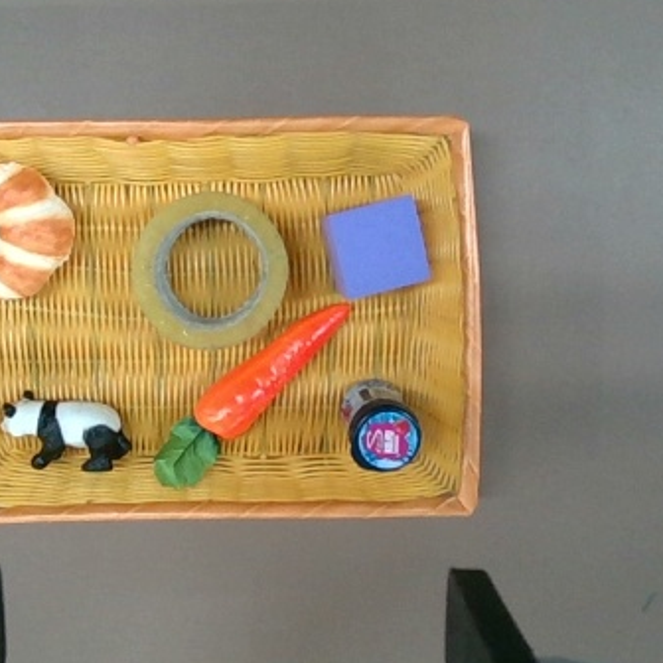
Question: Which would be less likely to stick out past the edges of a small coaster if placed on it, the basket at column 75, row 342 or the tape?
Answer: the tape

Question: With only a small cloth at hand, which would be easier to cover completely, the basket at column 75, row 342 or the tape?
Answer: the tape

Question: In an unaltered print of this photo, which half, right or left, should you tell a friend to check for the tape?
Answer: left

